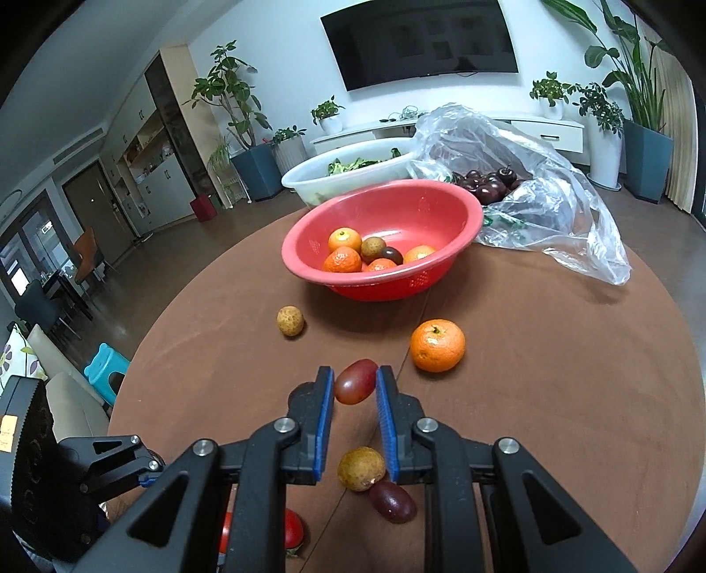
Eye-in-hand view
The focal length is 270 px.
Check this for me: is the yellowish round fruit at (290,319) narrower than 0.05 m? Yes.
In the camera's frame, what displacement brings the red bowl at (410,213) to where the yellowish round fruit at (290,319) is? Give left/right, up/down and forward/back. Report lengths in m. Left: 0.124 m; down: 0.123 m; back: 0.075 m.
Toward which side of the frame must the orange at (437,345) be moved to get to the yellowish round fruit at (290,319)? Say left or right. Left.
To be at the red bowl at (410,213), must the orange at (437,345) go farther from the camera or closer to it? Farther.
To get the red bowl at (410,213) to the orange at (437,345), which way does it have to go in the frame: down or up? Down.
